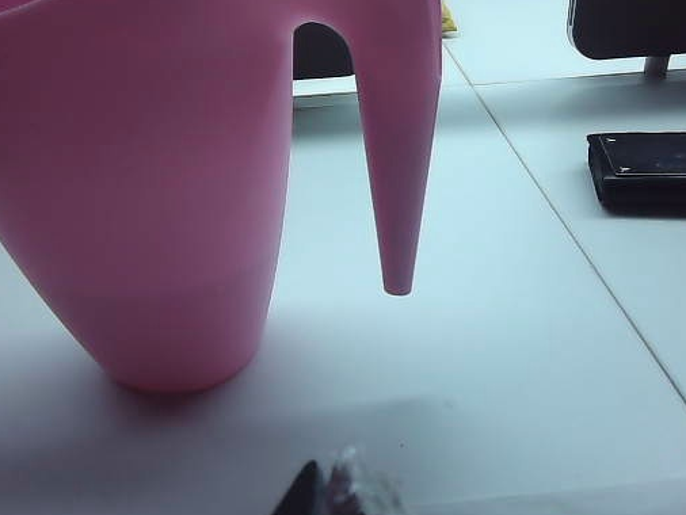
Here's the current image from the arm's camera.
What is the direct line distance between pixel (250,107) and pixel (91,52)? Use millimetres. A rough figure will do. Number only.
51
What is the direct line distance between pixel (148,18) and pixel (171,26)? Use millimetres. A rough figure will do. Number only.
6
What is the direct line distance between pixel (233,96) and pixel (317,388)? Use millimetres. A rough figure will do. Number only.
158
Please report the distance between the lens and pixel (250,107). Use millimetres. A rough figure will do. Number only.
210
